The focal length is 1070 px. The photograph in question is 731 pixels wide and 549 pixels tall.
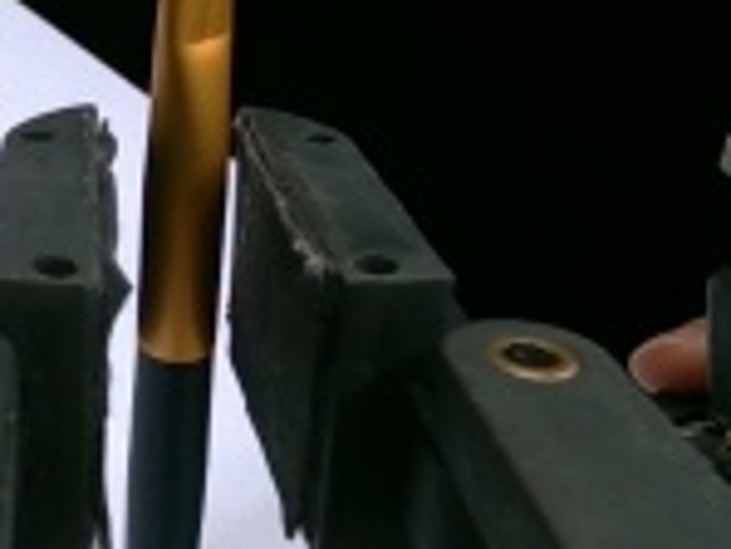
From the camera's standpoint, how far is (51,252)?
3.26 inches

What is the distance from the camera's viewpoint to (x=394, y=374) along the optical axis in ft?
0.279

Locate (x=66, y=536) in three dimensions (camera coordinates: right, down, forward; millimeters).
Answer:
(-24, 21, 83)

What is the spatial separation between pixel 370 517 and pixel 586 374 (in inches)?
0.83

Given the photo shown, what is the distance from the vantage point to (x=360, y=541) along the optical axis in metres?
0.090

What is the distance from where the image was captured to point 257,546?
0.327 meters

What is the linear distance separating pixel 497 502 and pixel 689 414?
0.458 feet

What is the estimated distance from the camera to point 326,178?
3.89 inches

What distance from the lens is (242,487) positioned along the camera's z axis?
34.5cm

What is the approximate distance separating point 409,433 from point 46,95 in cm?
44.7

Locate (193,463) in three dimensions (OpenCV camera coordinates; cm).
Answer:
(-1.8, 2.0, 11.3)

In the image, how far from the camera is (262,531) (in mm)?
334

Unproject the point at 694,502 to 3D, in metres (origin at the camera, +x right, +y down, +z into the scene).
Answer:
(0.018, 0.013, 0.069)

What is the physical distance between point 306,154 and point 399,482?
3.3 centimetres

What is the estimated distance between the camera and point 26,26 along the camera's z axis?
0.545 metres

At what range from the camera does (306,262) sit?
0.086 m

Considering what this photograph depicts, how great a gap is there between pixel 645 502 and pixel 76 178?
0.179ft
